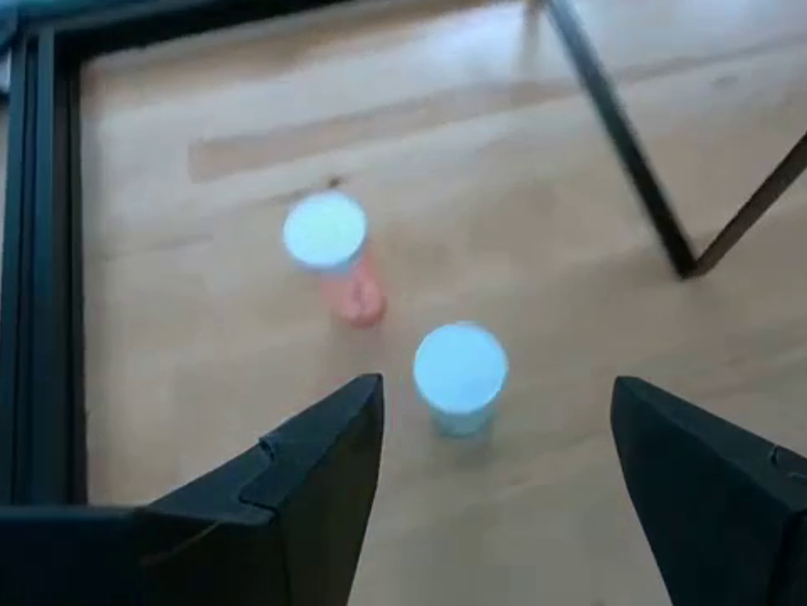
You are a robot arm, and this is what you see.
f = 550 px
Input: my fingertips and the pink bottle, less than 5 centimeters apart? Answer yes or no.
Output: no
